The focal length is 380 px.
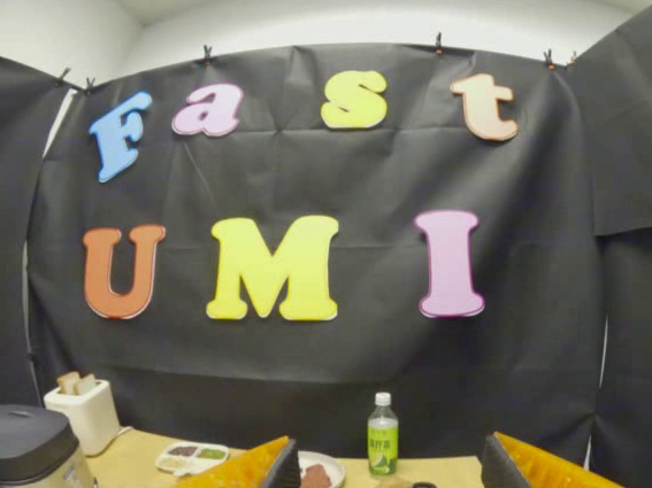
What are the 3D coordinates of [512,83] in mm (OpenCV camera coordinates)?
(587, -648, 1020)

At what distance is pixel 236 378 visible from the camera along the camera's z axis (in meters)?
0.905

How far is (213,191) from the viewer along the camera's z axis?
3.414 ft

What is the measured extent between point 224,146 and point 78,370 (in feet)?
3.027

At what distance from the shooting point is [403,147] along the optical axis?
1.020 meters

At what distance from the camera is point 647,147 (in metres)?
0.641

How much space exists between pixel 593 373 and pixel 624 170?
0.654 meters

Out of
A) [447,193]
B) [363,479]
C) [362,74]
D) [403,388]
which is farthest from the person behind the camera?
[362,74]

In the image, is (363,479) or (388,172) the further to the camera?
(388,172)

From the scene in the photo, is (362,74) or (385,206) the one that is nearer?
(385,206)

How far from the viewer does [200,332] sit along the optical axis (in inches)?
37.38

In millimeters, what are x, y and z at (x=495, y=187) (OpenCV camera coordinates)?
(451, -188, 920)

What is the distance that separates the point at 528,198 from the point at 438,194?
0.259m

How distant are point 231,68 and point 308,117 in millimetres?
408

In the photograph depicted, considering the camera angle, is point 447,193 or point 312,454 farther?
point 447,193

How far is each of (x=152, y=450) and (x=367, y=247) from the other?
0.823m

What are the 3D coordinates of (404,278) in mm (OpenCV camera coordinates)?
(199, 98, 919)

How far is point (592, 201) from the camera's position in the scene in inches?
34.23

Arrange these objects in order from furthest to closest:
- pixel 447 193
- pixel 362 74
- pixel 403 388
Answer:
1. pixel 362 74
2. pixel 447 193
3. pixel 403 388

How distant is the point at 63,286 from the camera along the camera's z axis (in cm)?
99.6

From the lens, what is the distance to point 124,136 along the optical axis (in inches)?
44.06

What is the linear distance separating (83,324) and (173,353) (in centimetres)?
36.0

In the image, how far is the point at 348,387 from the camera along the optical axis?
86.8cm
